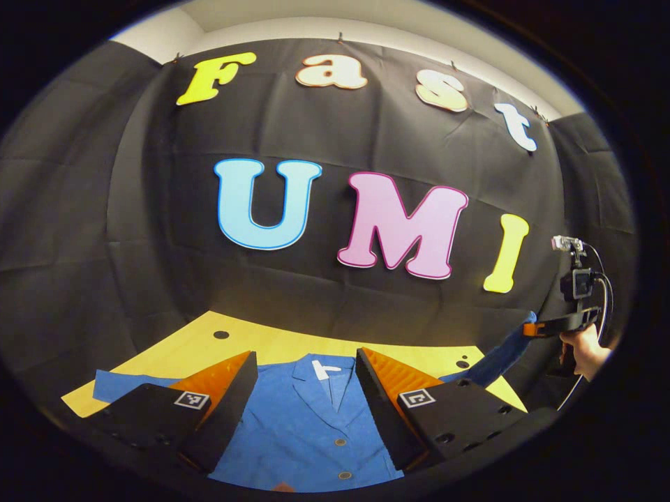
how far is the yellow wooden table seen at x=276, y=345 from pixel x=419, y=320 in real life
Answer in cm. Approximately 47.9 centimetres
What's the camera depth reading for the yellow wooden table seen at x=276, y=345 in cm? Approximately 59.3 centimetres
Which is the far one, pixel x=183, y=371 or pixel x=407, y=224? Pixel x=407, y=224
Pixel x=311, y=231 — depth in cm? Approximately 63.9 centimetres
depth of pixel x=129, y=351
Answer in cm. Approximately 50.4 centimetres
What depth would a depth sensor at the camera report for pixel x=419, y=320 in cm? Approximately 69.6 centimetres
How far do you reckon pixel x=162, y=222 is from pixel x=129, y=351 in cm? Approximately 62.3 centimetres
